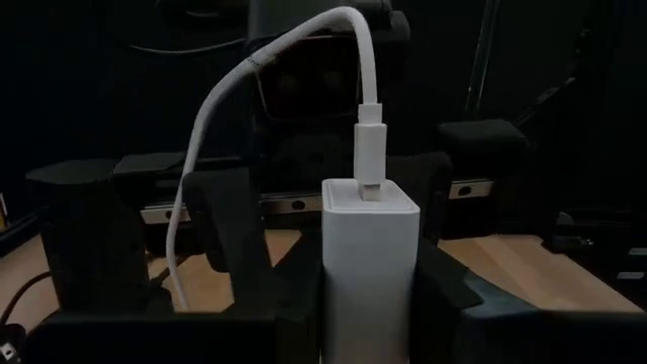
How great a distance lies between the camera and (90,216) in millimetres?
217

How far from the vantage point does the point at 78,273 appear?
23.0 centimetres

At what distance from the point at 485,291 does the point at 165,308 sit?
29.7 cm

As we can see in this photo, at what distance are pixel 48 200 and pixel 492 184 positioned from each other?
26.5 centimetres

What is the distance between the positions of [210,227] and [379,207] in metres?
0.09

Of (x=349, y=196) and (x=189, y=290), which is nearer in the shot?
(x=349, y=196)

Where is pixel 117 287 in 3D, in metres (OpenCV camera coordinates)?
(-0.159, 0.078, 0.248)

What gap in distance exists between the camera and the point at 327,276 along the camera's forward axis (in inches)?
3.09

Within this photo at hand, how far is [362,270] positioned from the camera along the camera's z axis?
0.251 ft

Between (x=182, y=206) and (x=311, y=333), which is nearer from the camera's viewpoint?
(x=311, y=333)

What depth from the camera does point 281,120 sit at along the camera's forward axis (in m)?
0.16

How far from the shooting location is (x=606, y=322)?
3.4 cm

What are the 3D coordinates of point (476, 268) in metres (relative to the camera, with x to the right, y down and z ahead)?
(0.185, 0.103, 0.403)

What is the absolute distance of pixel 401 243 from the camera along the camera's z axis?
7.6 centimetres

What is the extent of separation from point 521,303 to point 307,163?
0.421ft

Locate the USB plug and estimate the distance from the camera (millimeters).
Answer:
(371, 141), 83 millimeters

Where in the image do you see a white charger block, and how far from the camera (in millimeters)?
(369, 263), 76 millimeters

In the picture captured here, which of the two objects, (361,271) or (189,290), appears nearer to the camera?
(361,271)

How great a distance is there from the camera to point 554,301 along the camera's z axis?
1.161 ft
